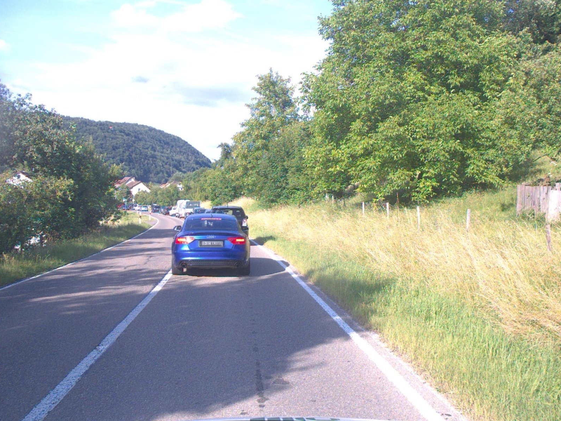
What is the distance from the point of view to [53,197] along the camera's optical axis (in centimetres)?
2071

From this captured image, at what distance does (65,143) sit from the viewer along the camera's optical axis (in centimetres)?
2553

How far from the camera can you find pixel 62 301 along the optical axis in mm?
9229

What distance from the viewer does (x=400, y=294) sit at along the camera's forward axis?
9.26 m

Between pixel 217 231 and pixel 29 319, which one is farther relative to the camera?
pixel 217 231

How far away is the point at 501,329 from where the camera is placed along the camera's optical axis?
665 centimetres

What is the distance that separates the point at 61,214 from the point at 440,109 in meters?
16.7

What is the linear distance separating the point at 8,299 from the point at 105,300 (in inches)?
64.6

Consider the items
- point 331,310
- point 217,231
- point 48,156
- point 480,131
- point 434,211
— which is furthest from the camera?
point 480,131

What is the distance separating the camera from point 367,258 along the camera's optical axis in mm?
14564

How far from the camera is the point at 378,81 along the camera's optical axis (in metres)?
23.0

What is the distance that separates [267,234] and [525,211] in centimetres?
1413

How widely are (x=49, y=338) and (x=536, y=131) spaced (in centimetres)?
1425

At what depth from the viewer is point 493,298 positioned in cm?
693

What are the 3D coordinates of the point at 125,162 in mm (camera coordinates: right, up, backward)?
(-9052, 2646, -32873)

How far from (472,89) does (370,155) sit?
5.33 m

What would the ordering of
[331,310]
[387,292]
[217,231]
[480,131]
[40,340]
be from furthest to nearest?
[480,131] > [217,231] > [387,292] > [331,310] > [40,340]

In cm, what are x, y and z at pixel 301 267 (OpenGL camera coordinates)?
(53, -138, -1448)

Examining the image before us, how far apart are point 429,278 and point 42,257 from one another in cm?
1048

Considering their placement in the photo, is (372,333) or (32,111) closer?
(372,333)

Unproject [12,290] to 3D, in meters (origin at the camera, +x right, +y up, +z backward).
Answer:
(-4.98, -1.41, -10.41)

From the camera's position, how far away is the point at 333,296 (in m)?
10.2
